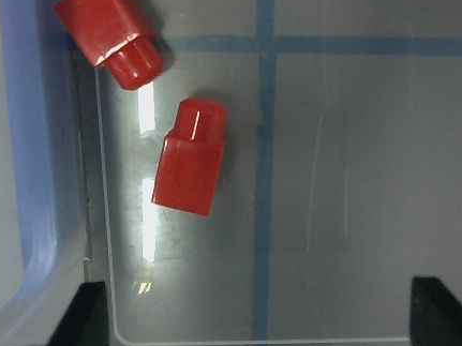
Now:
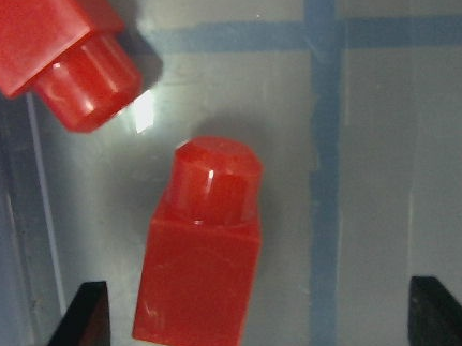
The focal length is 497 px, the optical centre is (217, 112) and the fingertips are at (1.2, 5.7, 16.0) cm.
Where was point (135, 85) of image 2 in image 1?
[160, 65]
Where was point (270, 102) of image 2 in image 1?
[235, 81]
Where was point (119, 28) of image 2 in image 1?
[153, 35]
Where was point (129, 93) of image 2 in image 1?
[156, 71]
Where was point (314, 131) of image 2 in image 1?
[260, 100]
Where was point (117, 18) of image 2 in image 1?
[152, 29]
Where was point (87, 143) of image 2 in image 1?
[128, 100]
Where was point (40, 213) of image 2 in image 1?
[96, 143]
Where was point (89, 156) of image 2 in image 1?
[129, 109]
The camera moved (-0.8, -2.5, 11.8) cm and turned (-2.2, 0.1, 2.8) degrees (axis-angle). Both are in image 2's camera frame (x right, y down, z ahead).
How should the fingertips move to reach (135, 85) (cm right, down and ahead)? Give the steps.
In image 1: (160, 65)
Lens distortion: small
With the camera's turn undone = (160, 65) rotated by (2.2, -0.1, -2.8) degrees = (156, 49)
Disparity in y = 49 − 85 = -36 px
Pixels from centre = 49 − 112 = -63 px
Depth = (focal length × move down − pixels from centre × move ahead) ÷ disparity = (497 × (-2.5) − (-63) × 11.8) ÷ (-36) = (-1242.5 − (-743.4)) ÷ (-36) = -499.1 ÷ (-36) = 13.9 cm
Right of the camera = (x − centre x) × depth ÷ focal length = (135 − 217) × 13.9 ÷ 497 = -2.3 cm
Down from the camera = (y − centre y) × depth ÷ focal length = (85 − 112) × 13.9 ÷ 497 = -0.8 cm
From the fingertips = (right, down, depth) − fingertips = (-2.3, -0.8, 13.9) − (1.2, 5.7, 16.0) = (-3.5, -6.5, -2.1) cm
Between the fingers? no
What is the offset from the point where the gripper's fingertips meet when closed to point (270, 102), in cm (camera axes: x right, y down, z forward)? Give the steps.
In image 1: (235, 81)
Lens distortion: small
With the camera's turn undone = (235, 81) rotated by (2.2, -0.1, -2.8) degrees = (232, 61)
Disparity in y = 61 − 102 = -41 px
Pixels from centre = 61 − 112 = -51 px
Depth = (focal length × move down − pixels from centre × move ahead) ÷ disparity = (497 × (-2.5) − (-51) × 11.8) ÷ (-41) = (-1242.5 − (-601.8)) ÷ (-41) = -640.7 ÷ (-41) = 15.6 cm
Right of the camera = (x − centre x) × depth ÷ focal length = (270 − 217) × 15.6 ÷ 497 = 1.7 cm
Down from the camera = (y − centre y) × depth ÷ focal length = (102 − 112) × 15.6 ÷ 497 = -0.3 cm
From the fingertips = (right, down, depth) − fingertips = (1.7, -0.3, 15.6) − (1.2, 5.7, 16.0) = (0.5, -6.0, -0.4) cm
Between the fingers? no
